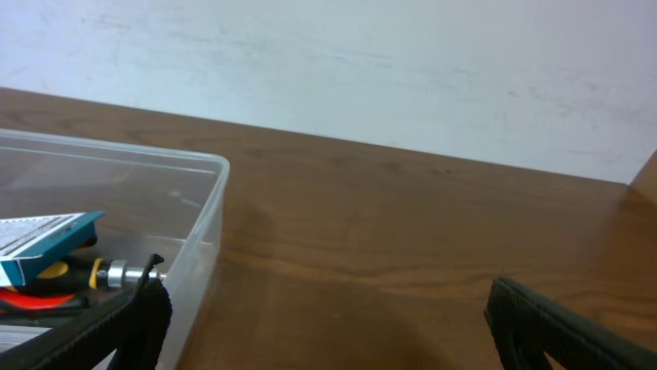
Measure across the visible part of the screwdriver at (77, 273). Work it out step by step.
Real size ≈ 2.6 cm
Endpoints: (76, 258), (79, 291)
Apparent size = sqrt((79 - 76)^2 + (291 - 258)^2) = 33 px
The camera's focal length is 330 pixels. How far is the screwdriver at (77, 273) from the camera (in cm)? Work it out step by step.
Distance from the camera = focal length * real size / apparent size = 330 * 2.6 / 33 = 26.0 cm
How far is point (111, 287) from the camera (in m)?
0.27
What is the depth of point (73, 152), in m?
0.29
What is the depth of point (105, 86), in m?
0.58
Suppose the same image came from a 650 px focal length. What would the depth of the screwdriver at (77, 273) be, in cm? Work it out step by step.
Distance from the camera = focal length * real size / apparent size = 650 * 2.6 / 33 = 51.2 cm
